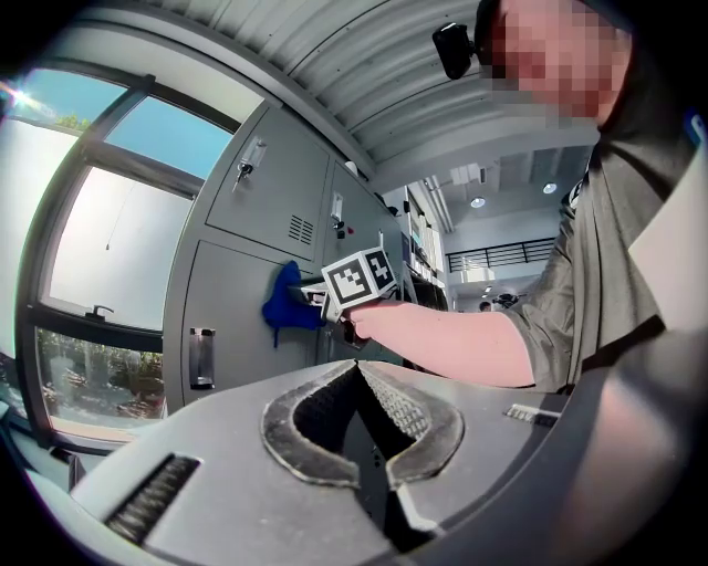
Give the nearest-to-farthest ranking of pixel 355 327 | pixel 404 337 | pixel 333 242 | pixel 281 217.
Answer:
pixel 404 337 < pixel 355 327 < pixel 281 217 < pixel 333 242

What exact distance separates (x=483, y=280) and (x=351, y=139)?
4.959 meters

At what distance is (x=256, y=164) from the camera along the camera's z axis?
1.003ft

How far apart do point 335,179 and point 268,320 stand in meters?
0.505

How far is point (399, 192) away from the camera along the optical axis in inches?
98.83

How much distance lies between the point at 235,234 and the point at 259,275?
9.3 cm

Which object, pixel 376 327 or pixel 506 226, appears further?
pixel 506 226

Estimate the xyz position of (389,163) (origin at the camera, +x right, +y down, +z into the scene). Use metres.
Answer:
(0.366, -1.239, 1.507)

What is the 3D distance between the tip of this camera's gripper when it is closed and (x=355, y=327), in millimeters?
147

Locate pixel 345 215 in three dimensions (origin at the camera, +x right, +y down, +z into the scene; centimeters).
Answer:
(-3.1, -23.2, 55.6)

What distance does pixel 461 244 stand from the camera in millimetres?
4650

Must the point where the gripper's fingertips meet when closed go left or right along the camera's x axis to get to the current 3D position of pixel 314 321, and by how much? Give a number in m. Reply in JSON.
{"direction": "left", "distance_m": 0.088}

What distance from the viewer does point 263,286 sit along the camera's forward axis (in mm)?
312

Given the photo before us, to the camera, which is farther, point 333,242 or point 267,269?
point 333,242

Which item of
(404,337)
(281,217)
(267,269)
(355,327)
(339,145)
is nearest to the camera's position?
(404,337)

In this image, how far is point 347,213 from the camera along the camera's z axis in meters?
0.566

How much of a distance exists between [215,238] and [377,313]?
0.305 meters

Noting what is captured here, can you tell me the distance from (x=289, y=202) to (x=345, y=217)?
8.74 inches

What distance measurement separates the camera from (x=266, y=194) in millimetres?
327

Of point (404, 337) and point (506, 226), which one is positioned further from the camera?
point (506, 226)

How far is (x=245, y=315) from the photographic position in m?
0.275

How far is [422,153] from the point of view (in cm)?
128.8

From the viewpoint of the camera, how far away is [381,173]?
5.147 feet

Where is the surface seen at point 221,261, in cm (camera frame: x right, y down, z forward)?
(-23.6, -3.6, 25.0)

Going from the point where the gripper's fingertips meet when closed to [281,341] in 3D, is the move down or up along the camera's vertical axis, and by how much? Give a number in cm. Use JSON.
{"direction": "down", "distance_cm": 7.3}

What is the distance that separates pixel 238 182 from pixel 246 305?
0.830 ft

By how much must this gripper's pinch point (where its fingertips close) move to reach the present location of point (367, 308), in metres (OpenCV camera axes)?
(0.010, -0.015, 0.121)
